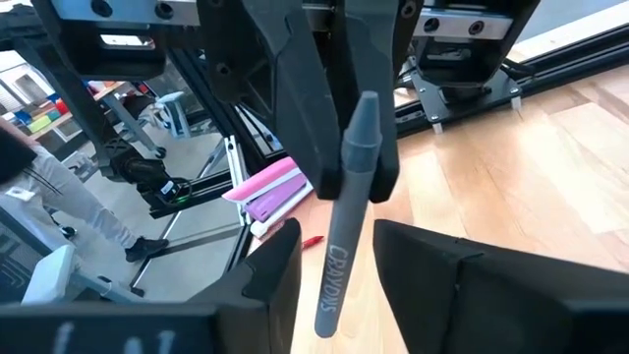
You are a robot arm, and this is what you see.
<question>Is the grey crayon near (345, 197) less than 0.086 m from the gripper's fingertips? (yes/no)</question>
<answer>Yes</answer>
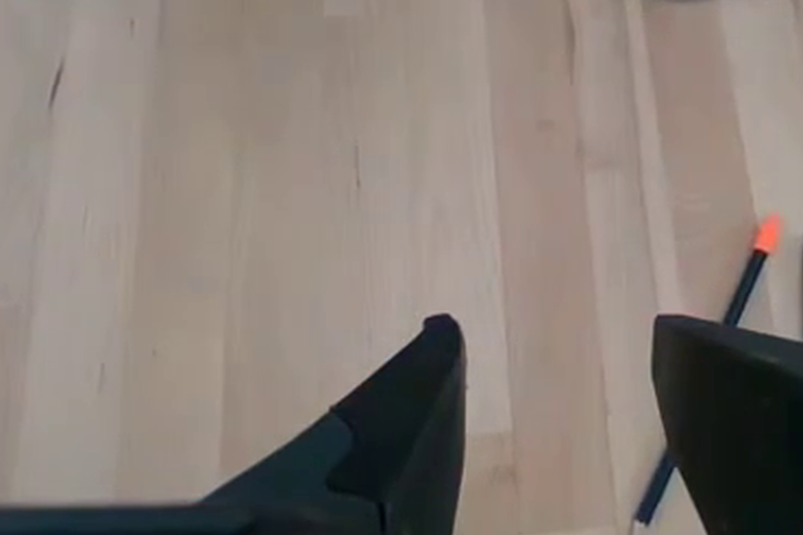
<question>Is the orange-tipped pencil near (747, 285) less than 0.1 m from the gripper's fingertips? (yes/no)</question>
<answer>No</answer>
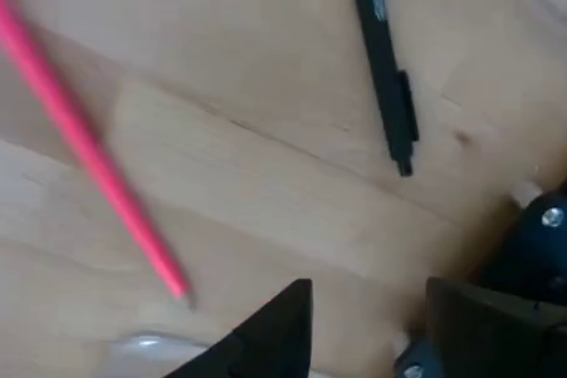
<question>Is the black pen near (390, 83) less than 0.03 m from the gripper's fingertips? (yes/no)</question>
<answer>No</answer>
